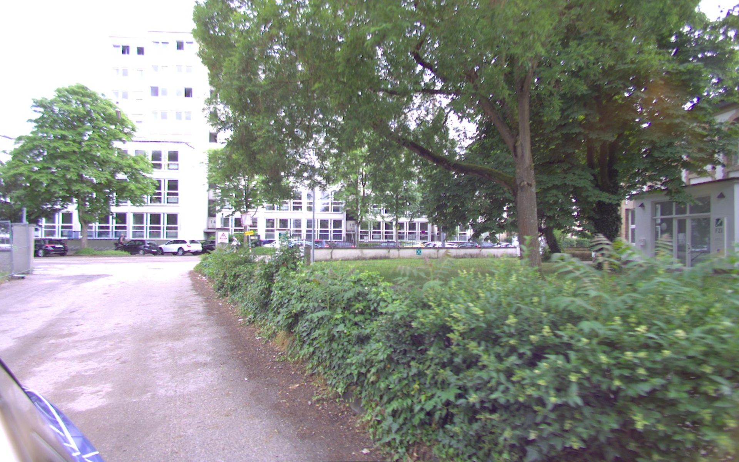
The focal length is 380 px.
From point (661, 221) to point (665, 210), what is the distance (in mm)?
604

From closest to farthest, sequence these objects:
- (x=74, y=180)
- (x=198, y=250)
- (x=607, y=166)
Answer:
(x=607, y=166) → (x=74, y=180) → (x=198, y=250)

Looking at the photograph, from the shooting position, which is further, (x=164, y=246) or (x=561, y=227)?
(x=164, y=246)

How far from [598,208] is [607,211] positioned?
0.39 meters

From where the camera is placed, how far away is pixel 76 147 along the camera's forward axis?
29800 millimetres

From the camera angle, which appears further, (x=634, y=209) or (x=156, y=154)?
(x=156, y=154)

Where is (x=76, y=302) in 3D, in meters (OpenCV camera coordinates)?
(-6.91, 1.70, 9.24)

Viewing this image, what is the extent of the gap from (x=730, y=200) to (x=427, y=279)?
13.4 m

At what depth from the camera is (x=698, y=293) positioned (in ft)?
27.2

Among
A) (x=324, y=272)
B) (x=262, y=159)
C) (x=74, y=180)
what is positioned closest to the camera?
(x=324, y=272)

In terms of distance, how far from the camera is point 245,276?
26.2 feet

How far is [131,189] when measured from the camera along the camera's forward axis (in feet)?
106

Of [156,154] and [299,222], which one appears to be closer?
[156,154]

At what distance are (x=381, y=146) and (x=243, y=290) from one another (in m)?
4.74

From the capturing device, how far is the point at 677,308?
21.7 feet

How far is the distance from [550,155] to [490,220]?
10.1 ft

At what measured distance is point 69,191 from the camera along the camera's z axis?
3166cm

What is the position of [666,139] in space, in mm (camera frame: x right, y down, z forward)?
(9296, -2679, 11786)

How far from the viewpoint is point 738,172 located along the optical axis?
17.1 meters

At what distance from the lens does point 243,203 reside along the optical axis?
42130mm

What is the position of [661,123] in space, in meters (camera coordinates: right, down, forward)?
(9.89, -3.45, 12.76)

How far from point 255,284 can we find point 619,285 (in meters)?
8.70

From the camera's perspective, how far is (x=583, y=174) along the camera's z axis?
13018 millimetres
